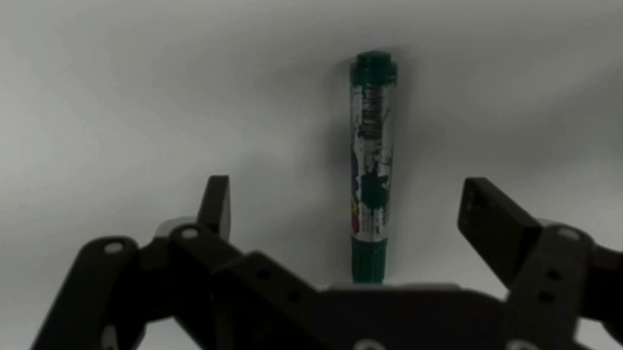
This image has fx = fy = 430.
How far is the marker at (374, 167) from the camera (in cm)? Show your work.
Real span ≈ 1.7 cm
Edges: (351, 167), (390, 167)
Span in the image = 390 - 351 = 39 px
Depth = focal length × real span / span in the image = 430 × 1.7 / 39 = 18.7 cm
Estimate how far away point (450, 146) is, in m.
0.202
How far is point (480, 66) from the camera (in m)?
0.189
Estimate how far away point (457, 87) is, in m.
0.193
